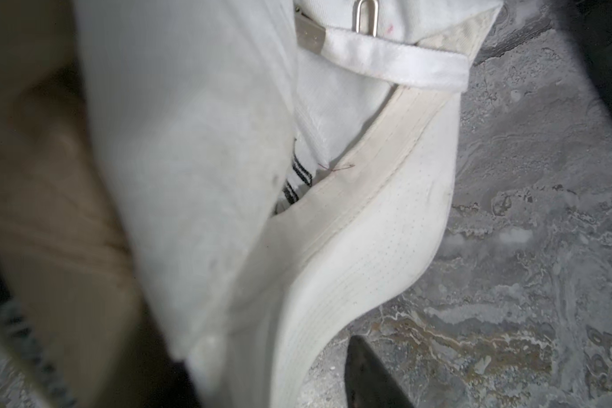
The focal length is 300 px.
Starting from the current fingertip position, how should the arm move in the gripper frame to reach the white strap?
right by 62 millimeters, then up by 70 millimeters, then forward by 92 millimeters

